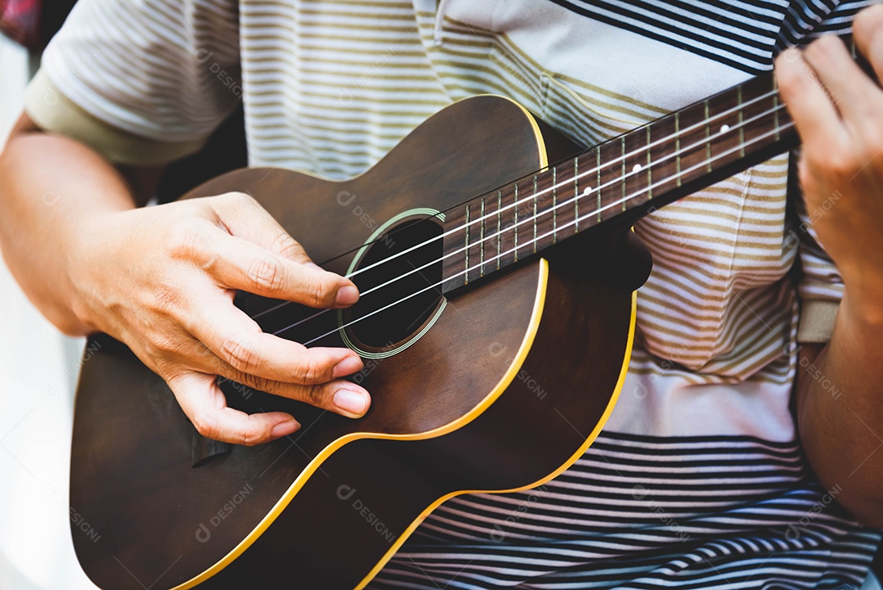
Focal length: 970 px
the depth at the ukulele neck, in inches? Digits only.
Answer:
18.7
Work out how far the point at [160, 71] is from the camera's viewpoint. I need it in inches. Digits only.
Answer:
27.8
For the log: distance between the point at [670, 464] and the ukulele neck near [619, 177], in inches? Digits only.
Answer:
7.8
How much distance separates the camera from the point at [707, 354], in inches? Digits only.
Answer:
22.4
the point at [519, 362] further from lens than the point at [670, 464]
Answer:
Nope.
